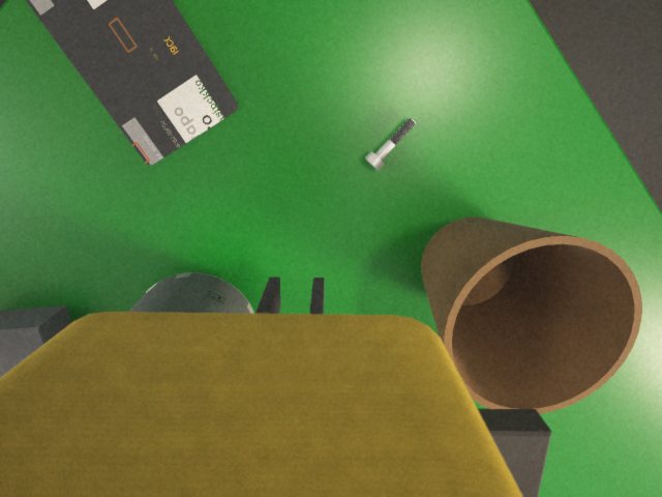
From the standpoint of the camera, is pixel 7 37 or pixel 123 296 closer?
pixel 7 37

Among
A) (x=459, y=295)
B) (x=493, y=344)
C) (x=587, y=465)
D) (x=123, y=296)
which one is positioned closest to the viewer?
(x=459, y=295)

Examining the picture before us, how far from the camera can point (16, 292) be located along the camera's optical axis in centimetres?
21.6

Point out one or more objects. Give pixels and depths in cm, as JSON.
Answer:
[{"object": "cup", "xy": [530, 312], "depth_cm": 20.4}, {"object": "card", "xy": [141, 68], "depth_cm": 18.5}, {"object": "bolt", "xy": [389, 145], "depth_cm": 19.6}]

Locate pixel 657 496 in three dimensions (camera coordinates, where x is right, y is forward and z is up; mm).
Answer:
(234, 290, -178)

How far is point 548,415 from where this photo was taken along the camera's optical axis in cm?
26.2

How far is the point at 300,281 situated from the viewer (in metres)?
0.223

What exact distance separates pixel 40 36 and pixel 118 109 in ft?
0.138

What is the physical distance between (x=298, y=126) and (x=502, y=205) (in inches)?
4.52

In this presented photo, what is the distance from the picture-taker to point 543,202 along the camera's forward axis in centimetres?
21.7

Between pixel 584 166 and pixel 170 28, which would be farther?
pixel 584 166

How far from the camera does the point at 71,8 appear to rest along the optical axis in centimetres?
17.6

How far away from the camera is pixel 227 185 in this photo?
0.205m

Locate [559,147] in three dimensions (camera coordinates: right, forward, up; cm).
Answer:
(11.7, 20.8, 5.2)

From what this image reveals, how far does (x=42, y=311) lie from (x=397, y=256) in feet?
0.628

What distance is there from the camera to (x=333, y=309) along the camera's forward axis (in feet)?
0.753

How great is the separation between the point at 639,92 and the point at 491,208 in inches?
43.60

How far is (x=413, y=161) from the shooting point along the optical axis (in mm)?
206
